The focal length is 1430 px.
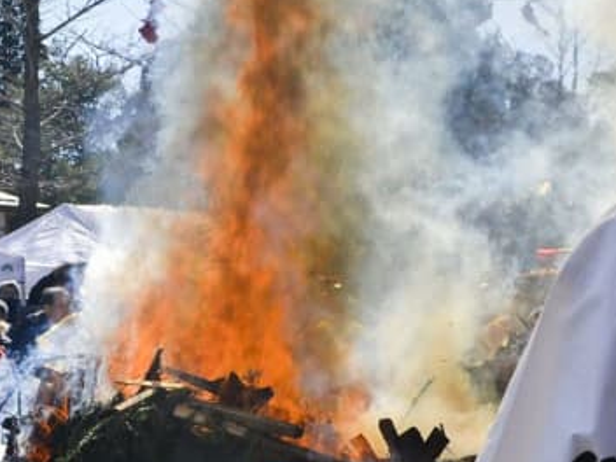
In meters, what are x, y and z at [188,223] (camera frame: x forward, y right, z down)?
(6.44, -0.54, -0.04)

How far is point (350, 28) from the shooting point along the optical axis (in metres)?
6.91

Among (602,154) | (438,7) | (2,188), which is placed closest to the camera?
(438,7)

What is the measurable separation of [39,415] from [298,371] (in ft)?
3.59

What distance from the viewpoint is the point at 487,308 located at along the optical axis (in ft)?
30.6

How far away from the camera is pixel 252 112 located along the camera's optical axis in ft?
21.6

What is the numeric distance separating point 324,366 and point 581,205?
8.28 meters

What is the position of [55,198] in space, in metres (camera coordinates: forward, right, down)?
(32.22, -5.70, -0.73)

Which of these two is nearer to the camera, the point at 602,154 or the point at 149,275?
the point at 149,275

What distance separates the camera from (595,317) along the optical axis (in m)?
2.17

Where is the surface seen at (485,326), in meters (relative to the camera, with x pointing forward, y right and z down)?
(8.43, 1.05, 0.56)

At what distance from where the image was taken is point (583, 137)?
48.3ft

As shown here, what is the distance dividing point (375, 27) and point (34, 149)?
757 inches

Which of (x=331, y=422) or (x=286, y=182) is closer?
(x=331, y=422)

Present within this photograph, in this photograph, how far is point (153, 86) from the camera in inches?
283

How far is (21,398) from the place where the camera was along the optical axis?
5.96 meters

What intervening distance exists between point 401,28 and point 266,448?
414cm

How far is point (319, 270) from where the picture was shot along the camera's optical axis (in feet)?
21.3

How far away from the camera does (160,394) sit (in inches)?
204

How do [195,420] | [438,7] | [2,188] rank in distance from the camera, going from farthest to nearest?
[2,188] → [438,7] → [195,420]

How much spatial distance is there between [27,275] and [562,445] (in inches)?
714

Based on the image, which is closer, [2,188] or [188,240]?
[188,240]

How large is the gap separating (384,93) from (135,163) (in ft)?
4.37
